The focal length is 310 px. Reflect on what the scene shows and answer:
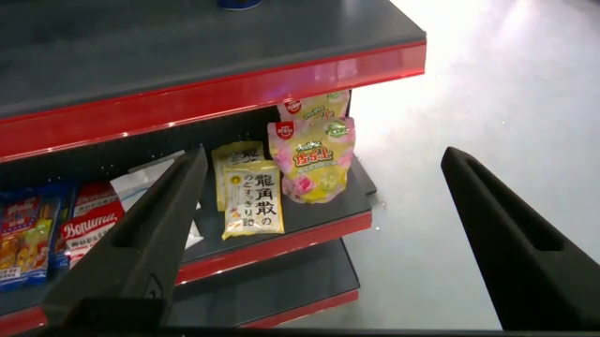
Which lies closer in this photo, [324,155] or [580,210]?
[324,155]

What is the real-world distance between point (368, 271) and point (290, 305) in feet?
1.154

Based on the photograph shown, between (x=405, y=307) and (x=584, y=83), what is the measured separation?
1798 mm

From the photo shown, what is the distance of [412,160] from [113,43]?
1.355 metres

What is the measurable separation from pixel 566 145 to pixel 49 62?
2020mm

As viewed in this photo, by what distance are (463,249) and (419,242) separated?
170 mm

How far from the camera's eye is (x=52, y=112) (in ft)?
0.969

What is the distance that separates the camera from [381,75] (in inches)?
14.66

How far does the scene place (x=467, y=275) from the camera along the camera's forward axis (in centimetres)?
117.1

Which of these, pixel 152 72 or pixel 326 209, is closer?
pixel 152 72

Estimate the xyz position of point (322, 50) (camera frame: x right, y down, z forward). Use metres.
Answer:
(0.024, -0.136, 0.348)

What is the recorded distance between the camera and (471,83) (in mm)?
1806

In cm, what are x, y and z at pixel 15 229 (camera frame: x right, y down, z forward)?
(-60.4, 12.5, 65.3)

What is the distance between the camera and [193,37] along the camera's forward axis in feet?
1.232

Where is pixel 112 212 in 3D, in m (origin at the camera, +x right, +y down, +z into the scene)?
(-0.409, 0.092, 0.668)

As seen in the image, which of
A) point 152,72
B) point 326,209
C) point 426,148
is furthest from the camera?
point 426,148

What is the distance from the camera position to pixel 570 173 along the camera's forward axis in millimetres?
1453

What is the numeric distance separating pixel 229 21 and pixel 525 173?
5.117 feet

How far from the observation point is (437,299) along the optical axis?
111.6 centimetres

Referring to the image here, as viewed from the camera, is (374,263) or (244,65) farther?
(374,263)

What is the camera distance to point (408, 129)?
1.605 meters

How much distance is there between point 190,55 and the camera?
348 mm

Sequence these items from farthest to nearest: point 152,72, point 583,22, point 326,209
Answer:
point 583,22
point 326,209
point 152,72
